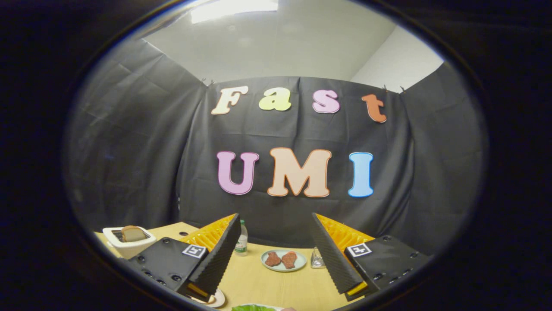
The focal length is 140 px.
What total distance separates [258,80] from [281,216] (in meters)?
1.169

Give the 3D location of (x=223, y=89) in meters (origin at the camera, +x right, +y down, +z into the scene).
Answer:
(-0.485, -0.699, 0.993)

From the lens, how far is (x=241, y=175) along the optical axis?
2.712ft

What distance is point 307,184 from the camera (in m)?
0.771

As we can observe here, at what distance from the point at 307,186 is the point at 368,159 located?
426 millimetres

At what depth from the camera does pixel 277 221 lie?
751 millimetres

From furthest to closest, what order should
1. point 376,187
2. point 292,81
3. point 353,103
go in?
point 292,81 → point 353,103 → point 376,187

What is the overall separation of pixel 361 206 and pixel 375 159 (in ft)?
1.123

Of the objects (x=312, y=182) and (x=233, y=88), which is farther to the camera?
(x=233, y=88)

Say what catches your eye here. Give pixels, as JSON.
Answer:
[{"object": "toaster", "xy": [125, 246]}, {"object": "tabletop", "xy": [267, 280]}]

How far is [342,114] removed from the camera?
2.702 feet

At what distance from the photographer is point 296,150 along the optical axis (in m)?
0.813

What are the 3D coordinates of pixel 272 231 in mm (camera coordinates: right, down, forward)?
(-48, 478, 745)

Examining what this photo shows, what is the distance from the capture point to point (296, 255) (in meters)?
0.519

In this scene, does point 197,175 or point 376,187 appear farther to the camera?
point 197,175

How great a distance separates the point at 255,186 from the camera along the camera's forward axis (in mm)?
802

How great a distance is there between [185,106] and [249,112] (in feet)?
1.901

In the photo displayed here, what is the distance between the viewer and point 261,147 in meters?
0.844
